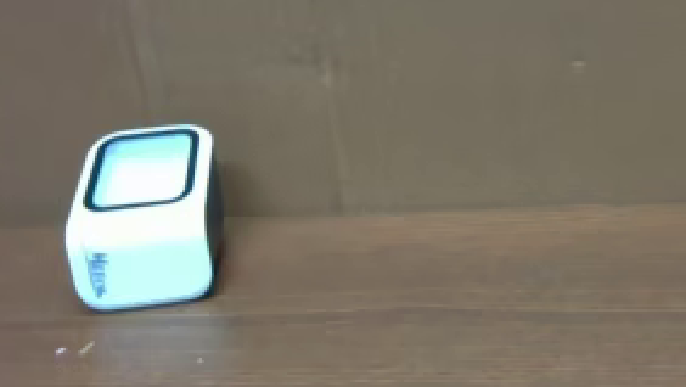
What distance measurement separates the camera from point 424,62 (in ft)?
1.96

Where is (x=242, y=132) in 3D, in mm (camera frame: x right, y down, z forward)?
(-78, -48, 658)

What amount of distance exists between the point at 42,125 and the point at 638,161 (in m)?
0.49

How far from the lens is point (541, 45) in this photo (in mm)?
570

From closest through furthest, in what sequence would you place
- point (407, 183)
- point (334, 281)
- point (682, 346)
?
point (682, 346), point (334, 281), point (407, 183)

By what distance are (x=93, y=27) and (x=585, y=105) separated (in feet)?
1.26

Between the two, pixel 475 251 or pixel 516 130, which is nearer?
pixel 475 251

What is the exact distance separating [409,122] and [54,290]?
0.28 m

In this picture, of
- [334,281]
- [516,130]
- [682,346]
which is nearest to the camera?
[682,346]

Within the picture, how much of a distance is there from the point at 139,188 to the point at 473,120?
0.24 metres

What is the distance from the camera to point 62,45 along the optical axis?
2.186ft

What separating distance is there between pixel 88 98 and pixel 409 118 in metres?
0.26

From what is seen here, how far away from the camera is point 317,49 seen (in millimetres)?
614

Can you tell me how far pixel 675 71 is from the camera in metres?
0.55

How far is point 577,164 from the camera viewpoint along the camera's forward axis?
1.964ft

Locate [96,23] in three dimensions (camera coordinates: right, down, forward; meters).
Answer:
(-0.186, -0.130, 0.651)

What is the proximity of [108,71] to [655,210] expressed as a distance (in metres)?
0.44

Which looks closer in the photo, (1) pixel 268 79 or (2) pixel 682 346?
(2) pixel 682 346

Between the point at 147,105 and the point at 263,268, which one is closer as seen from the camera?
the point at 263,268

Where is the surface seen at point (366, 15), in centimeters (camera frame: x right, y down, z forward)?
(1.9, -13.1, 59.5)

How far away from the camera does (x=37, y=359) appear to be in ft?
1.67

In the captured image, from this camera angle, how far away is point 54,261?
2.116ft

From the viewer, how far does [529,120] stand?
594mm
